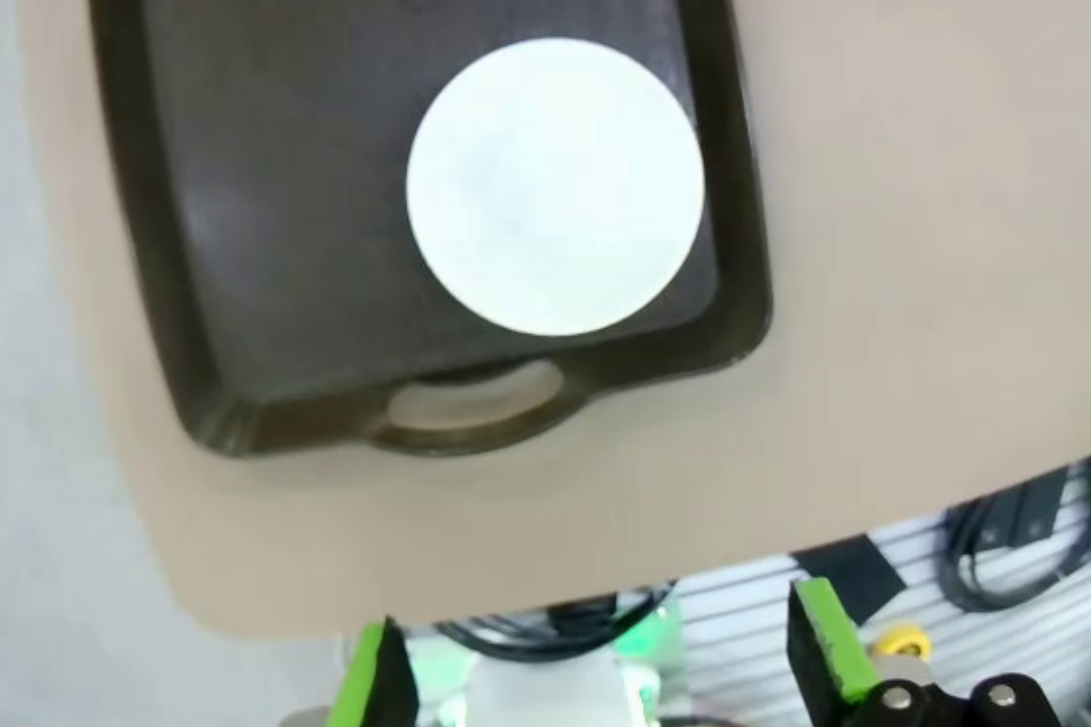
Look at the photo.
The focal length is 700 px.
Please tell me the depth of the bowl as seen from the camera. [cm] around 26.1cm
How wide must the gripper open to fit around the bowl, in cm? around 11.4cm
